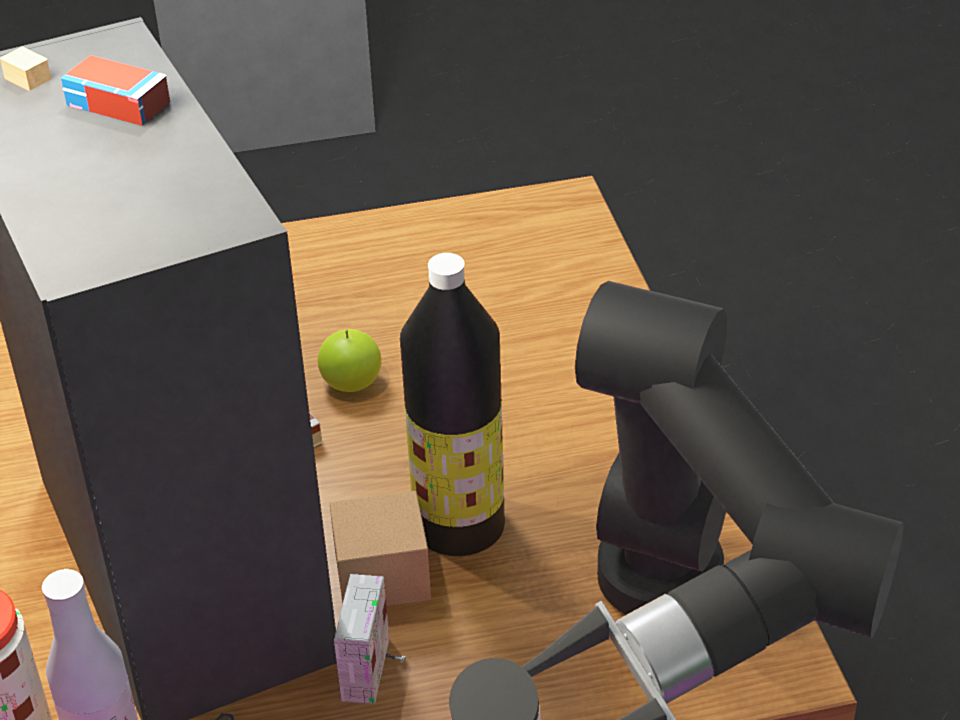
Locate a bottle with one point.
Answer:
(454,413)

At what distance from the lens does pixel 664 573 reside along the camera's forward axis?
60.59 inches

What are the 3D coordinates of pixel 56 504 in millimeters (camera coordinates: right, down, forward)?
(-402, 137, 1633)

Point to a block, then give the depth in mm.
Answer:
(26, 68), 1376 mm

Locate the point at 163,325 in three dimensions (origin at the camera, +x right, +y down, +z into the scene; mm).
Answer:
(-226, -25, 1226)

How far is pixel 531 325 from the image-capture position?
1.89 meters

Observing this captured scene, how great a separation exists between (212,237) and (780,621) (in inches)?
19.32

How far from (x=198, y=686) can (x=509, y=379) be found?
513mm

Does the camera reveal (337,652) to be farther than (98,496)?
Yes

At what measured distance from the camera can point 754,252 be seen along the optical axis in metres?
3.19

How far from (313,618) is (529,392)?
420 mm

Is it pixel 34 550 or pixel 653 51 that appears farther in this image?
pixel 653 51

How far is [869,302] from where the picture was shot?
10.063ft

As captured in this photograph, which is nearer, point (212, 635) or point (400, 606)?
point (212, 635)

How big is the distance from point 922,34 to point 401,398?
237.7cm

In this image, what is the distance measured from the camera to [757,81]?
11.993 ft

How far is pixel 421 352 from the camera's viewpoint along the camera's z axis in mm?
1477

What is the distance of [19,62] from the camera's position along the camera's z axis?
54.47 inches

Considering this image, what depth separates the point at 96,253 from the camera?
1213 mm
